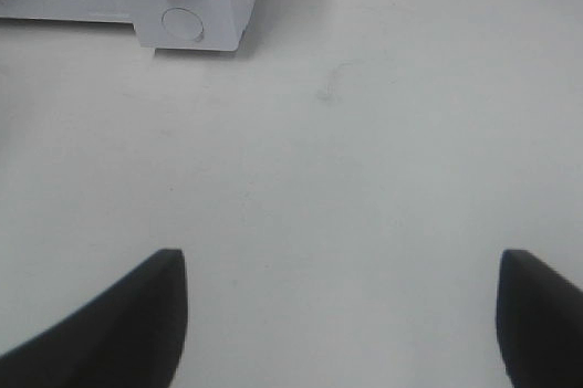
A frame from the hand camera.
teleop here, will the round button at (183, 23) fit between the pads at 1 cm open?
No.
